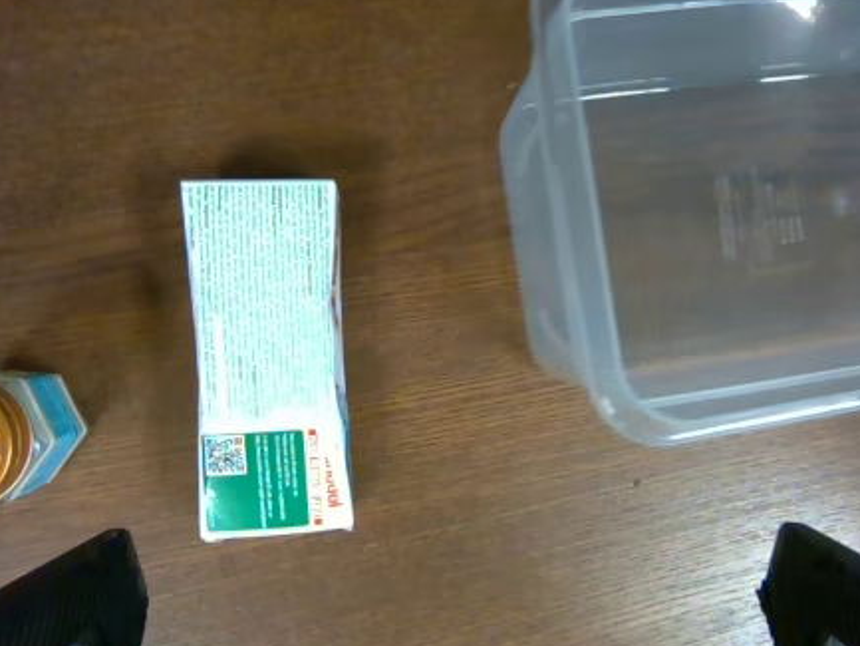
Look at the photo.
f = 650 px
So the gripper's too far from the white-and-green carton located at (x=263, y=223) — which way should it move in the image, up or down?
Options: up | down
up
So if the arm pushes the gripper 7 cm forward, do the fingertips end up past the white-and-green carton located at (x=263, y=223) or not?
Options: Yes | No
No
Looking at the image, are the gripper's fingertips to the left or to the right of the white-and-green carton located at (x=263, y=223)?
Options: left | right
right
